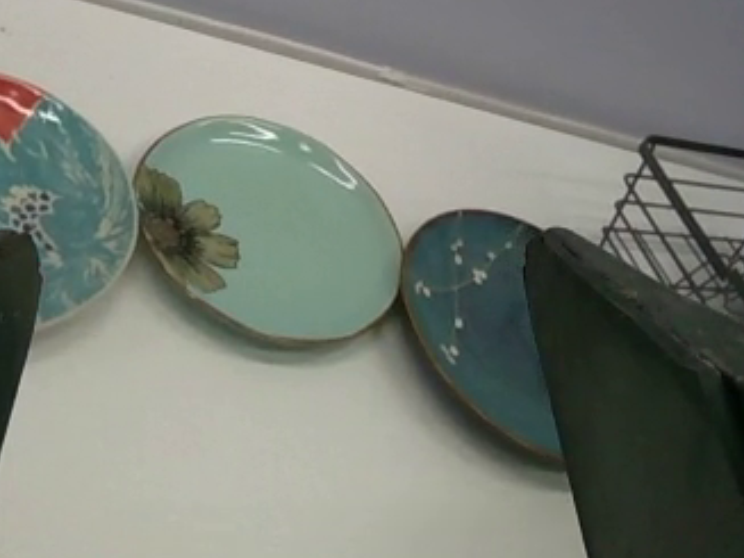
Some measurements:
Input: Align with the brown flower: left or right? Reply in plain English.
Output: Going by the photo, left.
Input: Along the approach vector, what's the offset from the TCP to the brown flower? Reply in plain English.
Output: Roughly 9.5 in ahead of the tips.
